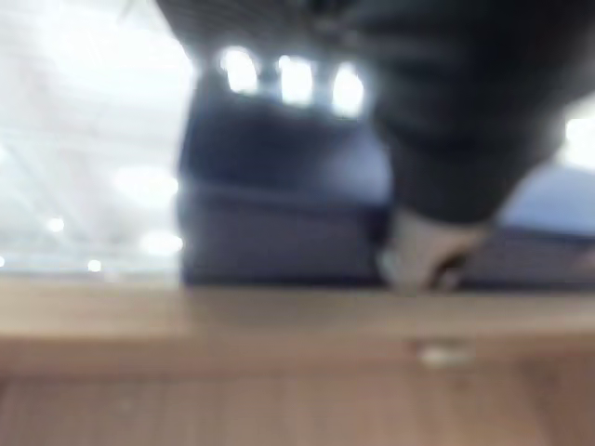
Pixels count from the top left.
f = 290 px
**Question:** What's the depth to the point at (567,38)?
**Answer:** about 64 millimeters

**Question:** Where along the depth axis is the point at (552,238), counting from the camera?
**Answer:** about 201 millimeters

**Question:** Guess how far the point at (524,182) is from the lens.
**Answer:** about 93 millimeters

**Question:** What's the camera depth reading for the point at (400,162)?
**Answer:** about 93 millimeters

